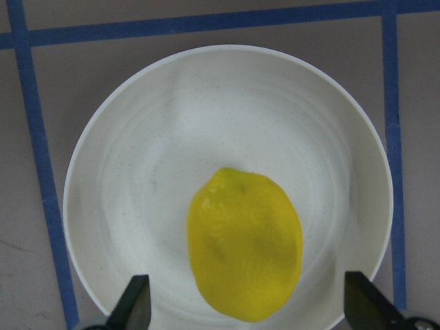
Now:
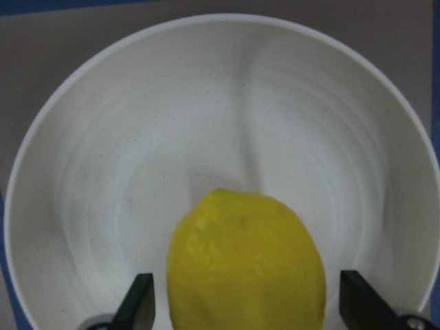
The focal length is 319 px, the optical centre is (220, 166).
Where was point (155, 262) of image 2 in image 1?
[172, 232]
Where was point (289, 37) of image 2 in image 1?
[274, 60]
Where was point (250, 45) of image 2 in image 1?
[247, 66]
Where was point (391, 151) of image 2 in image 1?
[352, 144]
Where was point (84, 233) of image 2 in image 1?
[118, 208]
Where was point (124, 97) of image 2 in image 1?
[153, 104]
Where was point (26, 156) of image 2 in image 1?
[82, 145]
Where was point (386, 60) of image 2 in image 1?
[348, 77]
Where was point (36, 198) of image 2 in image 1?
[85, 178]
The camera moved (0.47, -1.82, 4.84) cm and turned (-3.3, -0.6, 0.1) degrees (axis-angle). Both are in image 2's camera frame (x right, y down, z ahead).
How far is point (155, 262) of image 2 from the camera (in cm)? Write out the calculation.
Match in image 1: (172, 232)
Lens distortion: small
Without the rotation = (172, 232) rotated by (3.3, 0.6, -0.1) degrees = (176, 213)
Disparity in y = 213 - 262 = -49 px
Pixels from centre = 213 - 166 = 47 px
Depth = (focal length · move down - pixels from centre · move ahead) / disparity = (319 · (-1.82) - 47 · 4.84) / (-49) = (-580.58 - 227.48) / (-49) = -808.06 / (-49) = 16.5 cm
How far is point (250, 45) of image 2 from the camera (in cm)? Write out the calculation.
Match in image 1: (247, 66)
Lens distortion: small
Without the rotation = (247, 66) rotated by (3.3, 0.6, -0.1) degrees = (251, 45)
Disparity in x = 251 - 250 = 1 px, too small to triangulate
Estimated depth ≈ 13.8 cm
